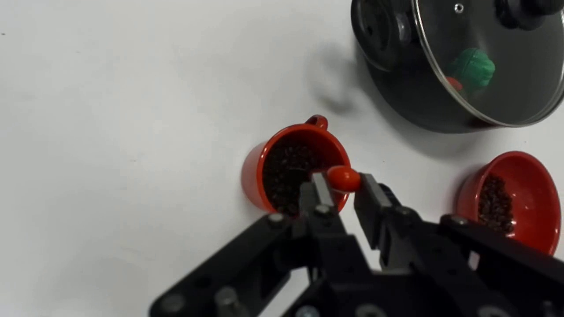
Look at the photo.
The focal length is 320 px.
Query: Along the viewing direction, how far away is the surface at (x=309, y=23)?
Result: 15.2 inches
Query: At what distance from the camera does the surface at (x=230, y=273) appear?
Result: 3.7 inches
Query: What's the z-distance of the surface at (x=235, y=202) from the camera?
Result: 13.6 inches
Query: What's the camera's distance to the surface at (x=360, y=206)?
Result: 6.4 inches
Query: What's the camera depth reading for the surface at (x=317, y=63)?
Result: 15.3 inches
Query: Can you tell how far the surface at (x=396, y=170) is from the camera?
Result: 16.6 inches
